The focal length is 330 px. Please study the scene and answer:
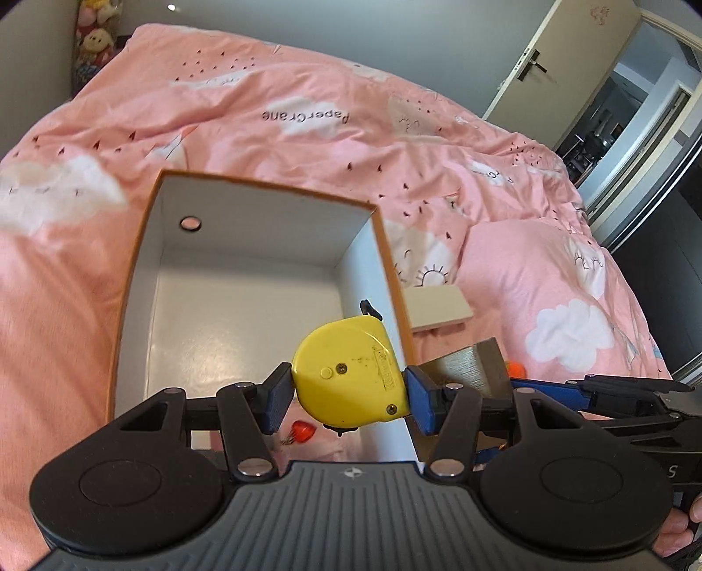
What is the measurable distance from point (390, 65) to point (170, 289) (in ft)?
6.13

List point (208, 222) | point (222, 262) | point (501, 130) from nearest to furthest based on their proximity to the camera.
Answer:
point (208, 222), point (222, 262), point (501, 130)

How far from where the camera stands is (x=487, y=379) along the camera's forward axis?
16.0cm

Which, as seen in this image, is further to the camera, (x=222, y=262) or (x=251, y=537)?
(x=222, y=262)

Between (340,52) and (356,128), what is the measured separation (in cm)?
133.4

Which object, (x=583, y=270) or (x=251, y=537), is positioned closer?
(x=251, y=537)

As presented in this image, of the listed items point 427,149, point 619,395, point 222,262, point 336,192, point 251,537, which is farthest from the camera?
point 427,149

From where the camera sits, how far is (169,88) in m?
0.47

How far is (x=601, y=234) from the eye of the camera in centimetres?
166.9

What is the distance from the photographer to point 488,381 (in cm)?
16.0

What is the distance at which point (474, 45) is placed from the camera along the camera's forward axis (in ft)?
4.66

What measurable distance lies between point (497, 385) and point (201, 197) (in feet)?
0.92

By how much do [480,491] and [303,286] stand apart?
1.104 ft

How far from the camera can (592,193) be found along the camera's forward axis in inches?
100.86

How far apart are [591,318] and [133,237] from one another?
59.5cm

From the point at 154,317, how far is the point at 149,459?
0.27 m

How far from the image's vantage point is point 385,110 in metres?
0.70

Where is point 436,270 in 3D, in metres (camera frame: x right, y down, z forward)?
(0.129, -0.037, 0.488)

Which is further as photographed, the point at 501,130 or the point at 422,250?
the point at 501,130

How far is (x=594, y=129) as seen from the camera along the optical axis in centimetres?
329.3

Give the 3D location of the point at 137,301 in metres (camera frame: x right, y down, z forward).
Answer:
(-0.165, 0.005, 0.214)

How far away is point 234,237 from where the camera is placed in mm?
326

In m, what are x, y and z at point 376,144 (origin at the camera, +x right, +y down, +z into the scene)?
(0.050, -0.308, 0.624)
